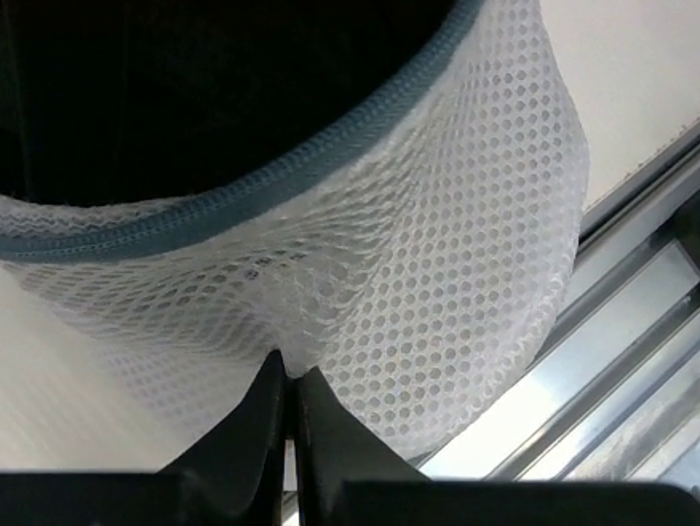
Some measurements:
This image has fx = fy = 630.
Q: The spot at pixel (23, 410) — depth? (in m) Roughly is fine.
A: About 0.21 metres
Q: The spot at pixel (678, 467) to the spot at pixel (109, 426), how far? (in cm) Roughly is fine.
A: About 23 centimetres
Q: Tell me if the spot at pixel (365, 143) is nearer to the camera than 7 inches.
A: Yes
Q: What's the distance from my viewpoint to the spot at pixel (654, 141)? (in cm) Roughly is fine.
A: About 28 centimetres
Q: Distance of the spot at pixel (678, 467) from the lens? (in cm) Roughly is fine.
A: About 26 centimetres
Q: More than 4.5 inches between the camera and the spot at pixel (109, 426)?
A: Yes
